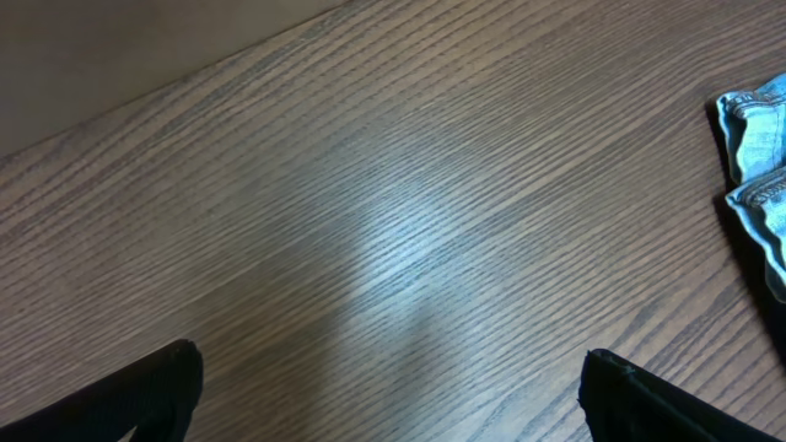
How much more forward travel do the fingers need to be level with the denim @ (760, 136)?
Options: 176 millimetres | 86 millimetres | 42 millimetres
176 millimetres
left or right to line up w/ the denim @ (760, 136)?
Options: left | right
right
